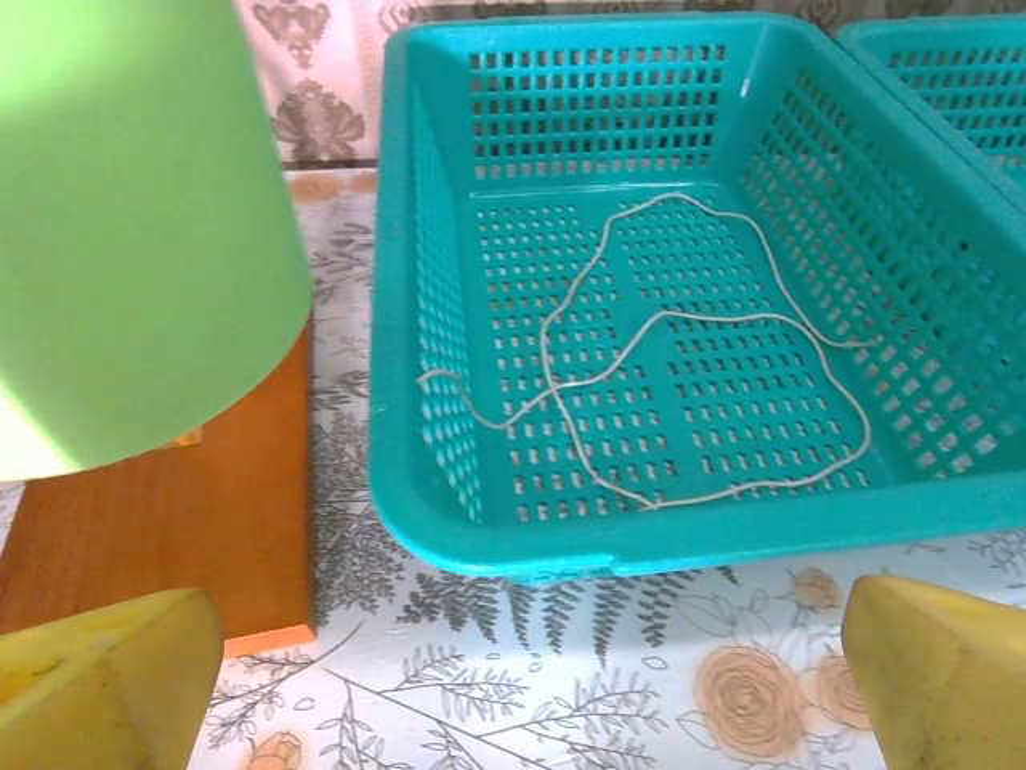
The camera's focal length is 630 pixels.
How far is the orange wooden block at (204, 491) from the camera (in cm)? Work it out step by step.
Real span ~ 12.0 cm
Endpoints: (24, 493), (308, 490)
Span in pixels = sqrt((308 - 24)**2 + (493 - 490)**2) = 284 px
Distance = focal length * real span / span in pixels = 630 * 12.0 / 284 = 26.6 cm
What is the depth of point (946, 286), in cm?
26.2
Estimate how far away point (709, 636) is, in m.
0.25
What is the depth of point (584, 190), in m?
0.44
